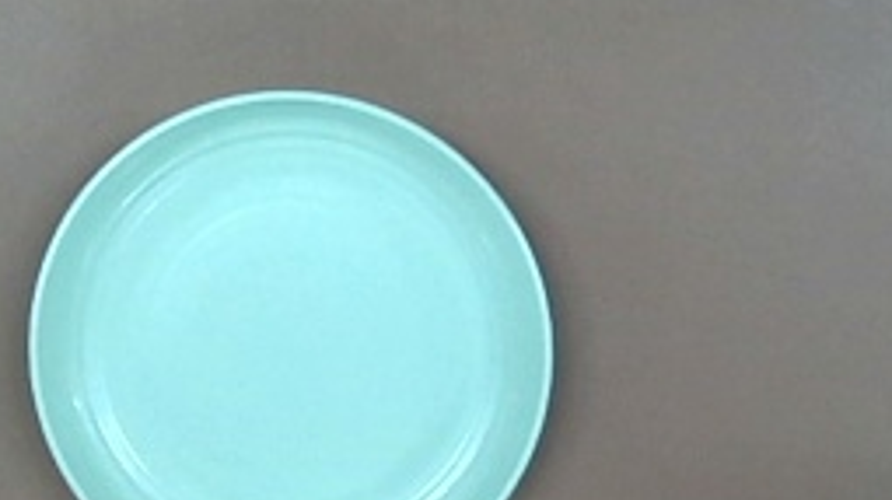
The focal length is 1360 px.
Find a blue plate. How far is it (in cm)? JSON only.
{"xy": [288, 330], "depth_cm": 53.1}
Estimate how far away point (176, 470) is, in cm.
54.0
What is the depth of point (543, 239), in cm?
53.0
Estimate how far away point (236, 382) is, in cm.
53.5
